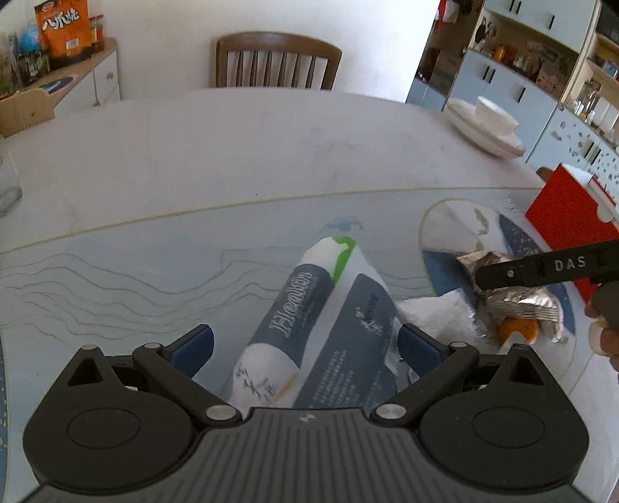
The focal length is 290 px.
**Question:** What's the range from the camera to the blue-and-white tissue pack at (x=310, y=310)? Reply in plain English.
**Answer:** 125 millimeters, roughly.

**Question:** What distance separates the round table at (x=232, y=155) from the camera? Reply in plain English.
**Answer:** Around 293 millimeters.

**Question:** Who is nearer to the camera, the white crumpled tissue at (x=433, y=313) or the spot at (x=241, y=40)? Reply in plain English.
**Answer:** The white crumpled tissue at (x=433, y=313), by the look of it.

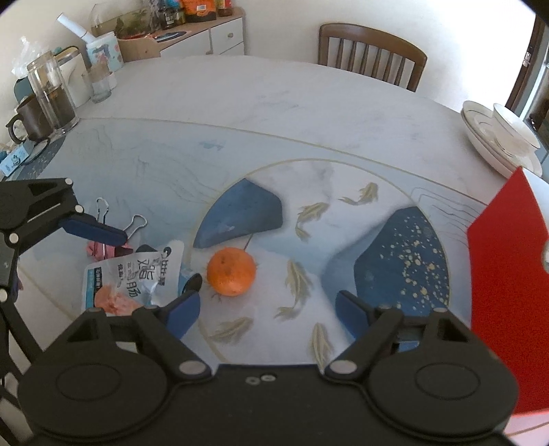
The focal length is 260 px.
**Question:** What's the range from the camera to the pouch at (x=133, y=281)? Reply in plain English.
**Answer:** 172 millimeters, roughly.

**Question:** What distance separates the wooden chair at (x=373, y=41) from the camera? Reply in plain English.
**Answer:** Around 738 millimeters.

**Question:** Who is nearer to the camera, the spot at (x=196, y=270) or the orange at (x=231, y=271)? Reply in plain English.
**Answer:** The orange at (x=231, y=271), by the look of it.

